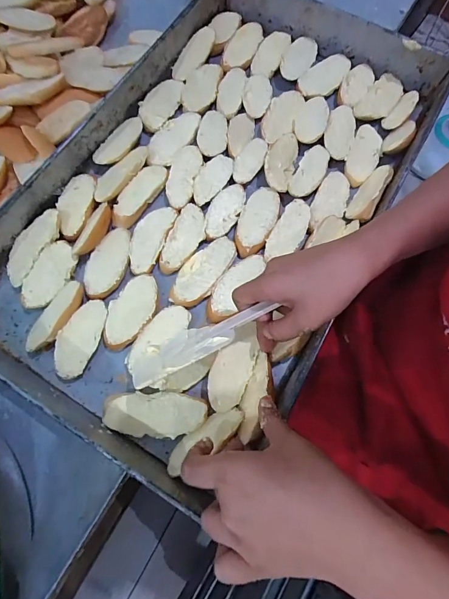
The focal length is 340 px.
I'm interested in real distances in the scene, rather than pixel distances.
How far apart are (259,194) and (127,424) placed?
0.306 meters

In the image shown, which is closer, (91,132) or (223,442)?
(223,442)

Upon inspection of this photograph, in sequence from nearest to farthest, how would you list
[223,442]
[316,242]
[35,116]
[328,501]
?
1. [328,501]
2. [223,442]
3. [316,242]
4. [35,116]

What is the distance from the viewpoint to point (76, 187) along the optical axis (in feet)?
1.378

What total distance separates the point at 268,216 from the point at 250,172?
0.224 feet

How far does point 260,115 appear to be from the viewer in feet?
1.531

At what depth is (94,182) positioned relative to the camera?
16.62 inches

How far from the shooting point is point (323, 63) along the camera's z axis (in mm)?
487

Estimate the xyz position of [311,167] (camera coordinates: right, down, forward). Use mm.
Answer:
(114, -176, 438)

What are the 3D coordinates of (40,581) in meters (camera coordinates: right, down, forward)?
(-0.173, 0.263, 0.333)

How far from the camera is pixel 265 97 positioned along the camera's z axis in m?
0.467

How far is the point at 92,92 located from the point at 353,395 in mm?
514

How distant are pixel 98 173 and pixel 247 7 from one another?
0.352m

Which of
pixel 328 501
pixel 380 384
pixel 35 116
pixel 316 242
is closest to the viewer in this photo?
pixel 328 501

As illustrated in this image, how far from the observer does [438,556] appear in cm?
19.3

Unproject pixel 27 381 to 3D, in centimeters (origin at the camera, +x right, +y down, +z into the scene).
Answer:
(-20.1, 8.2, 34.6)

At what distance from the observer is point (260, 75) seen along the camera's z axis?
480 mm

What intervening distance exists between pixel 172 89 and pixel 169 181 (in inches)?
6.33

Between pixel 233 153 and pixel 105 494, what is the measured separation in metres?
0.424

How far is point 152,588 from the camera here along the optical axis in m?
0.855

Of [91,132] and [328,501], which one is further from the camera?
[91,132]

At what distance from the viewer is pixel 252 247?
40.6 cm

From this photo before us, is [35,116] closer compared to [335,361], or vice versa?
[335,361]
